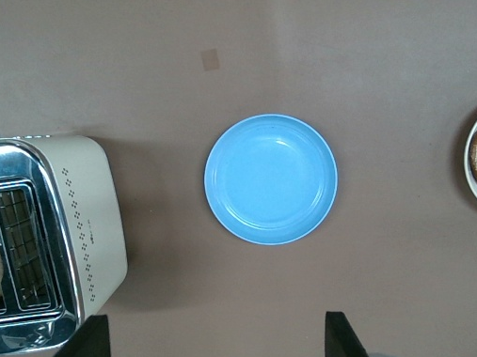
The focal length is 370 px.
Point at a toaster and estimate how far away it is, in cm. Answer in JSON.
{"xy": [42, 189], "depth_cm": 39.0}
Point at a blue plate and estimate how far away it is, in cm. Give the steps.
Pixel: (270, 174)
Edges: (204, 179), (337, 179)
Size in pixels = 337 − 204 = 133 px
True size ≈ 19.9 cm
Distance = focal length × true size / size in pixels = 370 × 19.9 / 133 = 55.4 cm
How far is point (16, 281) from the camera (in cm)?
41.2
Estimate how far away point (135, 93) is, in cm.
55.0
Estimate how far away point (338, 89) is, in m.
0.546
